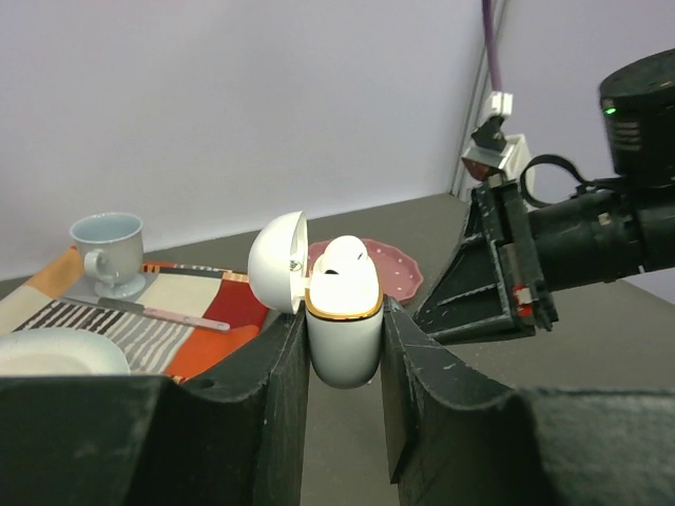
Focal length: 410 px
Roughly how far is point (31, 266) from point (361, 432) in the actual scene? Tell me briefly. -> It comes to 0.550 metres.
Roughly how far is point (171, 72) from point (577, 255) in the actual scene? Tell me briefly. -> It comes to 0.593 metres.
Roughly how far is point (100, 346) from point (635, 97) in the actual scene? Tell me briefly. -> It comes to 0.488 metres.
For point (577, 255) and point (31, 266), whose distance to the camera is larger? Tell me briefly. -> Probably point (31, 266).
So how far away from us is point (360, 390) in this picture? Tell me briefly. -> It's roughly 0.460 metres from the lens.
